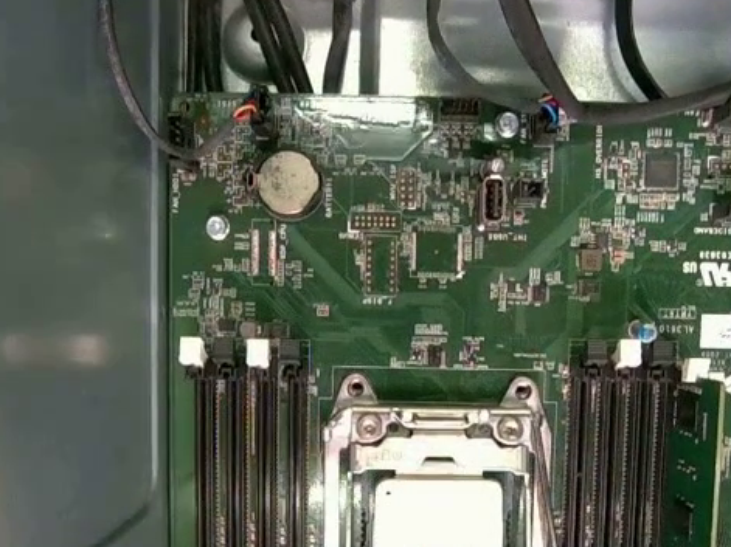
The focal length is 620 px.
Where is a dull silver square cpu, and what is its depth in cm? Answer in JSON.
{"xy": [435, 522], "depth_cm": 20.2}
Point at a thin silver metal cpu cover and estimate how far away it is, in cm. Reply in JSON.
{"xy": [435, 456], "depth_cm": 20.3}
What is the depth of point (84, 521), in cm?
15.7
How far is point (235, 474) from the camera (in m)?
0.21
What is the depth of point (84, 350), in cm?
15.6
